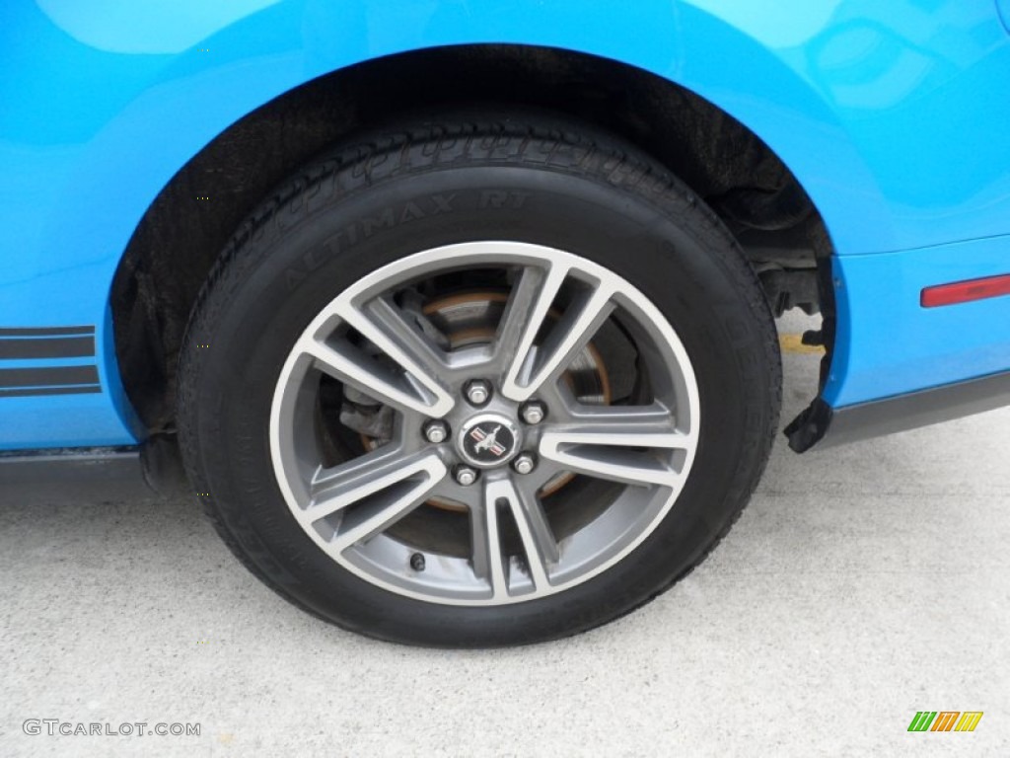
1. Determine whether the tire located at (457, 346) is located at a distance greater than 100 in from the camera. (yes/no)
No
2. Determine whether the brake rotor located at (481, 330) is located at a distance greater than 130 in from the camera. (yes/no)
No
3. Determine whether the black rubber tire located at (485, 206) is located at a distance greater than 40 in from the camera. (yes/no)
Yes
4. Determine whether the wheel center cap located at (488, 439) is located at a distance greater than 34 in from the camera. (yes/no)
Yes
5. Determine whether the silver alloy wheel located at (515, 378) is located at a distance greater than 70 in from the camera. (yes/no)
No
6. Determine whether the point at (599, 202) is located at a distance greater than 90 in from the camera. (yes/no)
No
